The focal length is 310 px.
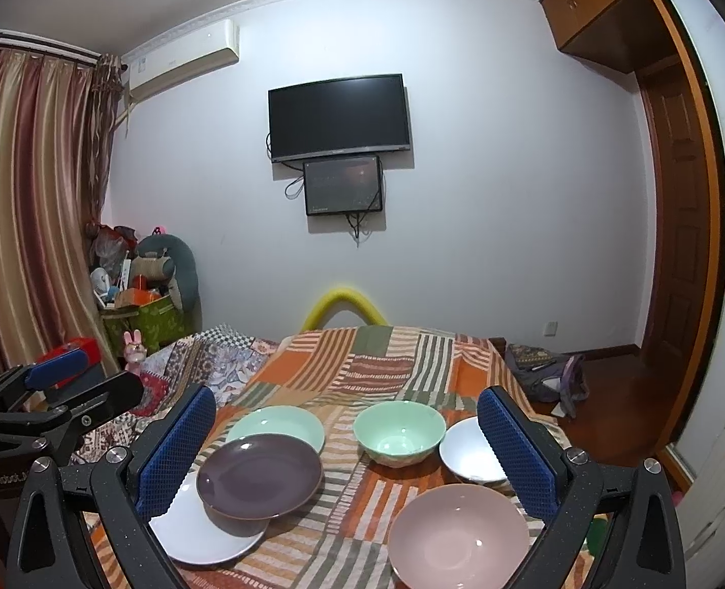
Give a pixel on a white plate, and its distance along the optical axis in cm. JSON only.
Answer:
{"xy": [200, 533], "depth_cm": 29.8}

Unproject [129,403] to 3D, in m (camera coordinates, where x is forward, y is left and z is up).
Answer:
(0.113, 0.110, -0.051)

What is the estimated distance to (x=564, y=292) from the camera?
5.319 ft

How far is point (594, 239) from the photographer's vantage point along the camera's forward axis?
4.979ft

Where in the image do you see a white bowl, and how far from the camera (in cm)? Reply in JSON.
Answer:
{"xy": [467, 453], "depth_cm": 42.7}

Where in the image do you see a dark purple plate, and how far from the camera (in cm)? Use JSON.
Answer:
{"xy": [259, 473], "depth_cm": 40.7}

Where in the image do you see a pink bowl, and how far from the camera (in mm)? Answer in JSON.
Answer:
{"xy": [458, 542], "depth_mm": 279}

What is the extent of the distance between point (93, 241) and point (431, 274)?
2.198 metres

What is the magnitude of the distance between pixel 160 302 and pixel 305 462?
4.994ft

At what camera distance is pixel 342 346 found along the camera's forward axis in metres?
0.947

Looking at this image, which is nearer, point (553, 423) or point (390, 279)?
point (553, 423)

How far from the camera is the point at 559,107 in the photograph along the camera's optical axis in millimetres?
1346

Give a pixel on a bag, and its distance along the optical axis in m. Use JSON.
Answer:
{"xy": [547, 377], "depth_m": 1.351}

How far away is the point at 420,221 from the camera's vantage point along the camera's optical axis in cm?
160.4

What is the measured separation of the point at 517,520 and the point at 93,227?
8.014ft

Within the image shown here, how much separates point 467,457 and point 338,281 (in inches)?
54.07

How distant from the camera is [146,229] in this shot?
68.40 inches

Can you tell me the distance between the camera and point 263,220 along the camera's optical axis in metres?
1.672

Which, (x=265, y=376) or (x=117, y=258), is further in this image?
(x=117, y=258)

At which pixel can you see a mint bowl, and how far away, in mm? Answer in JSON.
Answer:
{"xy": [399, 432], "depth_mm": 500}

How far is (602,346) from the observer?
1689 millimetres

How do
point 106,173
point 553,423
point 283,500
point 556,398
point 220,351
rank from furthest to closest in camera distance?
point 106,173, point 556,398, point 220,351, point 553,423, point 283,500

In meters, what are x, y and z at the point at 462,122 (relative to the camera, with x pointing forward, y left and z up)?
(1.447, -0.547, 0.923)
